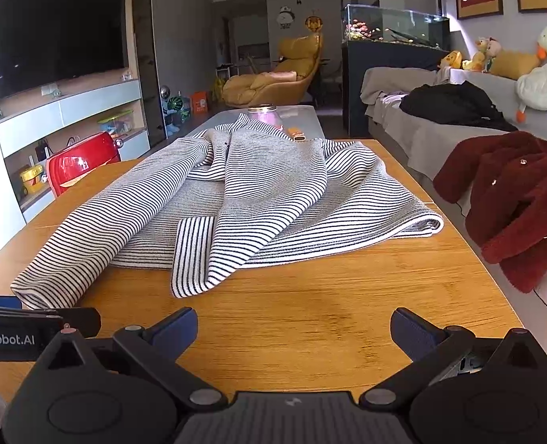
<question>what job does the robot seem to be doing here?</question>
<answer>folding or spreading out a garment</answer>
<question>Depth estimate for the grey sofa at pixel column 429, row 137, please. Give it in cm. Answer in JSON.</question>
<answer>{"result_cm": 108.0}</answer>
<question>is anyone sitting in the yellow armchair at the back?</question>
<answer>No, nobody is sitting in it.</answer>
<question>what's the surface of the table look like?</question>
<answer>orange-brown wood grain</answer>
<question>Tell me the distance from the viewpoint to the dark red fleece coat at pixel column 528, row 200. Give it in cm. Answer in JSON.</question>
<answer>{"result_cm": 43.0}</answer>
